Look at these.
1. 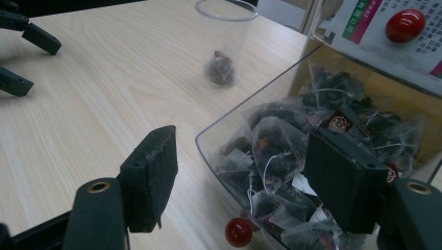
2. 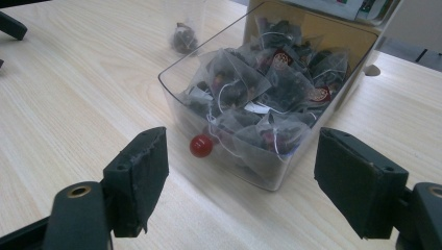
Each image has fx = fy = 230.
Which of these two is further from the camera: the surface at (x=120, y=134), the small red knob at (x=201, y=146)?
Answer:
the surface at (x=120, y=134)
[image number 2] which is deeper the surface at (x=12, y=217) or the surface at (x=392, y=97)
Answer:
the surface at (x=392, y=97)
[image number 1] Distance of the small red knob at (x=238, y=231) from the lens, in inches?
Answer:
5.5 inches
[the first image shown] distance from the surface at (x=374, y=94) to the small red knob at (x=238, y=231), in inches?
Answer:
6.4 inches
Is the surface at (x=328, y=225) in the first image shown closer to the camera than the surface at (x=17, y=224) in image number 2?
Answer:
yes
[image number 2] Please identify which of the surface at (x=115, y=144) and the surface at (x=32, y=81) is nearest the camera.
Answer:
the surface at (x=115, y=144)
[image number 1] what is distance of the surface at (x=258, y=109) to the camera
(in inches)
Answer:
7.1 inches
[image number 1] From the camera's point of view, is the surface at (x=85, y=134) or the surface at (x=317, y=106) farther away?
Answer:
the surface at (x=85, y=134)
